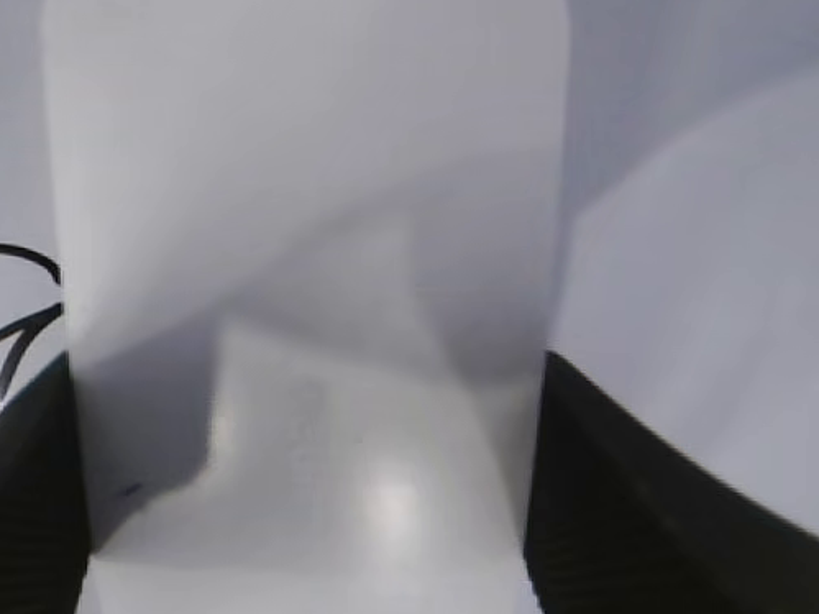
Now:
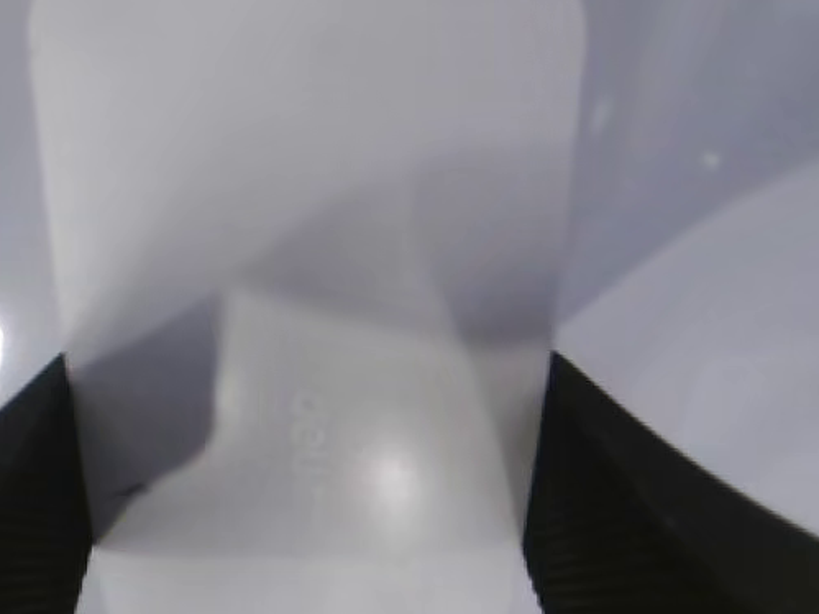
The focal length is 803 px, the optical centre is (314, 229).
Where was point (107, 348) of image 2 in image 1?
moved
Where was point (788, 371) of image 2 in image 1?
[628, 388]
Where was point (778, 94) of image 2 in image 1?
[576, 148]
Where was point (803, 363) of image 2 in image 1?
[640, 381]
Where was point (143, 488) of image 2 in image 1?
moved
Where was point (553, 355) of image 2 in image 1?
on the gripper
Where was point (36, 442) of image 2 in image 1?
on the gripper
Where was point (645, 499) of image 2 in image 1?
on the gripper
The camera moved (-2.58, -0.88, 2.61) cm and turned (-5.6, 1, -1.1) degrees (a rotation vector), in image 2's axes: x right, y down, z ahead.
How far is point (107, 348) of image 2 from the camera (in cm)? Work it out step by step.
In image 1: it moved, so can't triangulate
Estimated depth: about 10.1 cm
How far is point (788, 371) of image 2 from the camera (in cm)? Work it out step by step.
In image 1: (628, 388)
Lens distortion: small
With the camera's turn undone = (628, 388) rotated by (5.6, -1, 1.1) degrees = (605, 313)
Shift in x = 605 - 788 = -183 px
Pixels from centre = 605 - 314 = 291 px
Depth = (focal length * move right - pixels from centre * move ahead) / shift = (803 * (-2.58) - 291 * 2.61) / (-183) = (-2071.74 - 759.51) / (-183) = -2831.25 / (-183) = 15.5 cm
